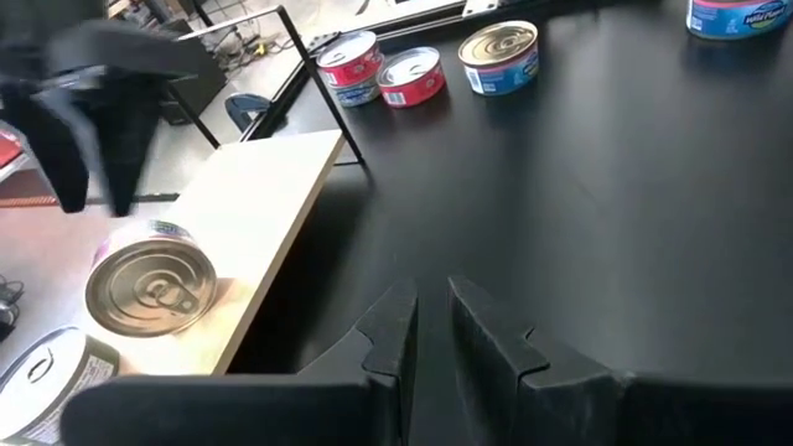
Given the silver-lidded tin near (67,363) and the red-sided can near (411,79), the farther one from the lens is the red-sided can.
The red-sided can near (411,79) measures 0.081 metres across.
